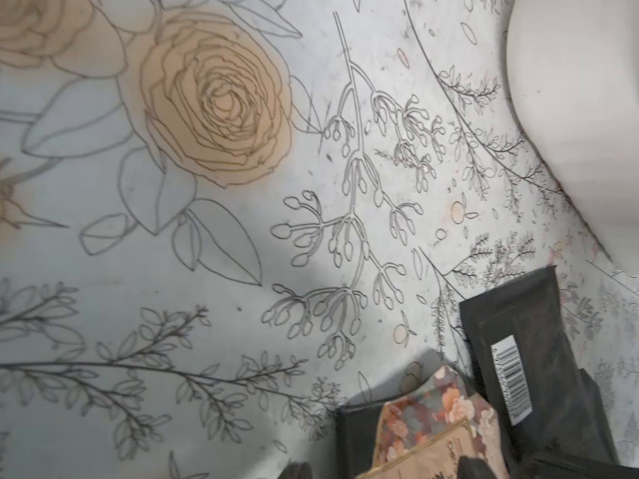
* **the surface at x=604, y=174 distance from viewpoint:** 157 millimetres
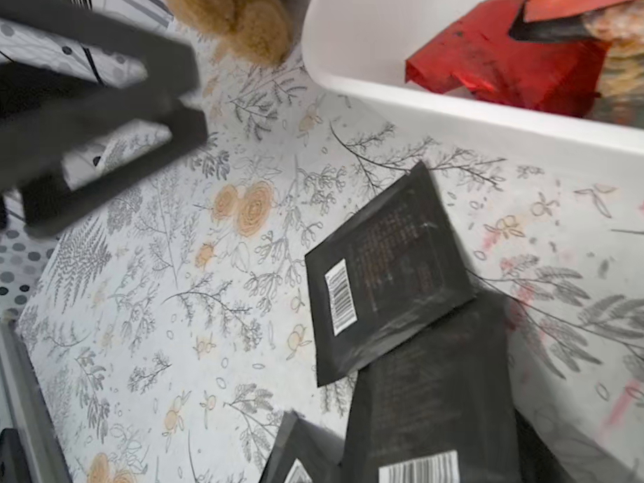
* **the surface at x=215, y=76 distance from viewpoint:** 460 millimetres
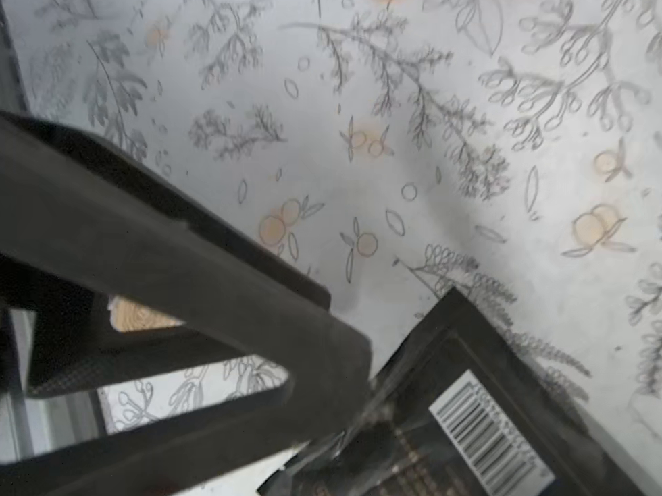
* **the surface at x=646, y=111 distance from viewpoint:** 124 millimetres
